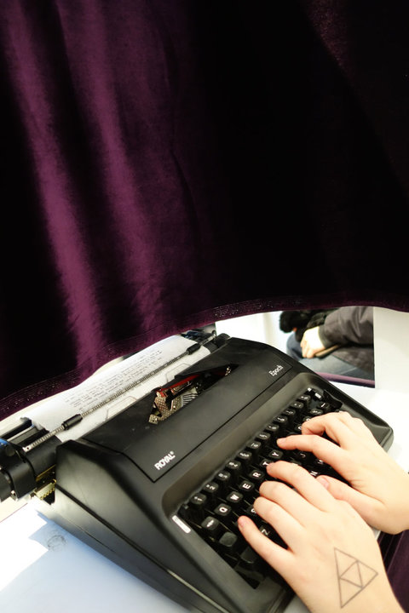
<question>How far does the camera sit from the white sheet of paper located at (114,388) (millimetres)?</question>
<answer>633mm from the camera.</answer>
